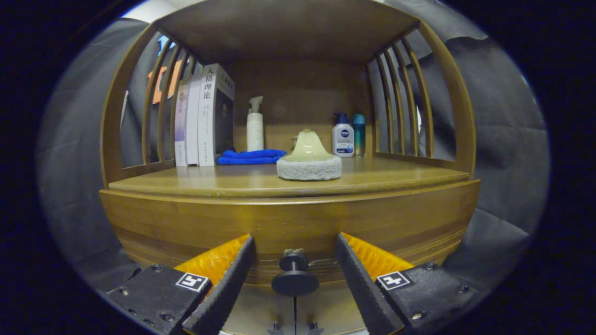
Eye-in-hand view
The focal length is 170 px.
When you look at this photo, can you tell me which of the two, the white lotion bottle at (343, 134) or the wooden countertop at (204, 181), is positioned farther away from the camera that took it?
the white lotion bottle
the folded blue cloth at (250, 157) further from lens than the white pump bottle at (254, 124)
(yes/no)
no
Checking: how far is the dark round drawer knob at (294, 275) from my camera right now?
0.099 metres
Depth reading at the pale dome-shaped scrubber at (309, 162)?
0.171 metres
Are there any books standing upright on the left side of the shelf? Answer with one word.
Yes
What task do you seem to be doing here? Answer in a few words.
Reaching for the drawer knob
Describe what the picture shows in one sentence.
A two-fingered gripper is in front of a wooden cabinet whose open shelf holds books, a blue cloth, some bottles and a pale dome-shaped item with a fuzzy base, above a drawer with a dark round knob.
